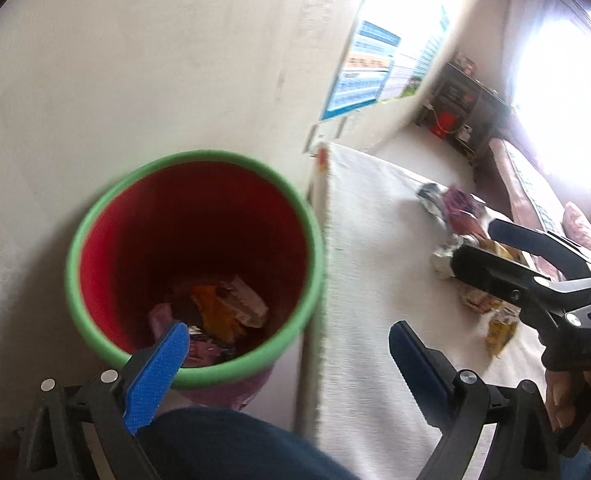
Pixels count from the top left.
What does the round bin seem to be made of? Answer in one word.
Plastic

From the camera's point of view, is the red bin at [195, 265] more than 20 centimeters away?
Yes.

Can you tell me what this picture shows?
Dark gripper jaws are near a round bin with some crumpled wrappers inside, next to a cloth-covered table with more crumpled wrappers on it, in a room with a bright window.

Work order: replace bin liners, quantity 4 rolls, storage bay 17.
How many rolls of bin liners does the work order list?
4 rolls

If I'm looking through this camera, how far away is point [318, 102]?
49.8 centimeters.

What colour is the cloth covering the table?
White

